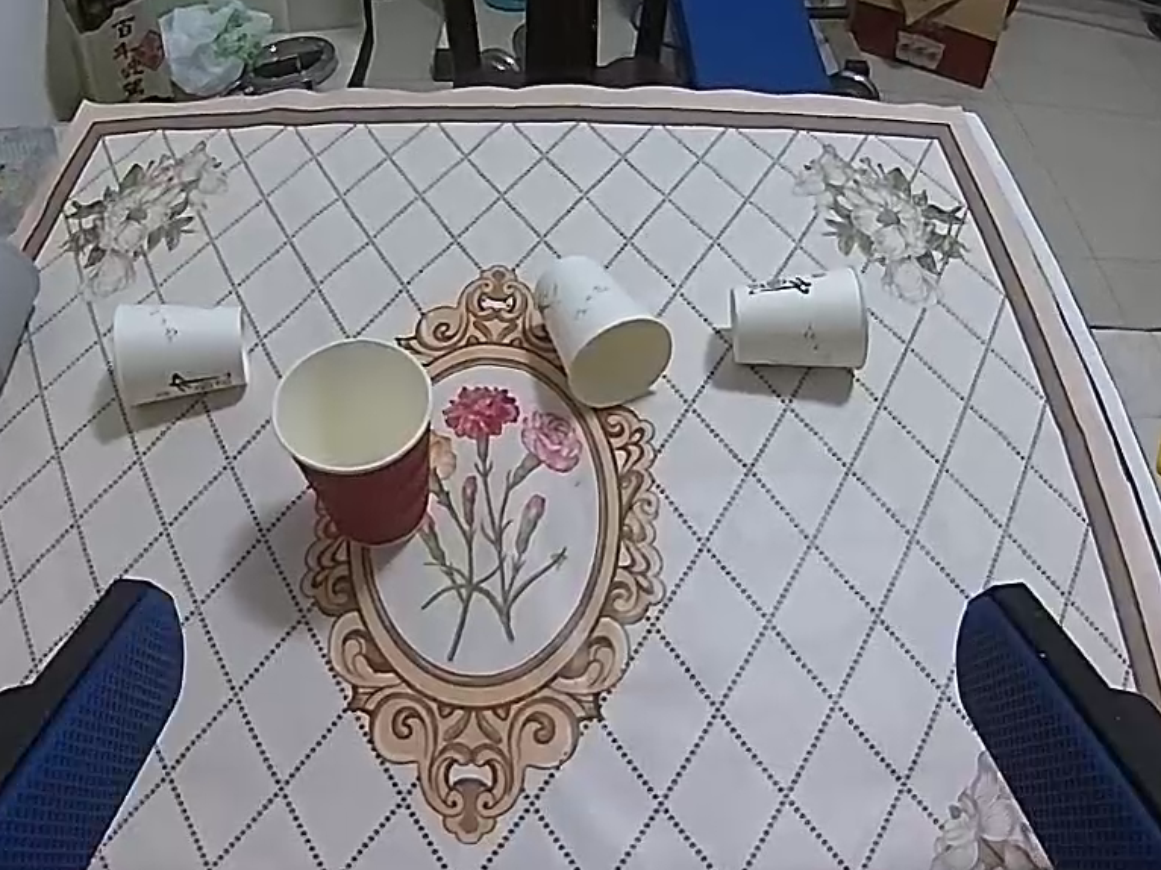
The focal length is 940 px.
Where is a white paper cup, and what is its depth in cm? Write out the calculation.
Position in the image: (613, 349)
Opposite edges: (538, 285), (649, 388)
Apparent size = √((649 - 538)² + (388 - 285)²) = 151 px
Real size ≈ 10.4 cm
Distance = focal length × real size / apparent size = 940 × 10.4 / 151 = 64.7 cm
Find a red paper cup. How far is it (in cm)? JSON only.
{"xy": [350, 411], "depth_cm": 51.6}
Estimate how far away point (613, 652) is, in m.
0.52
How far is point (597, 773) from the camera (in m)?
0.47
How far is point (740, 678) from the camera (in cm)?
50.7
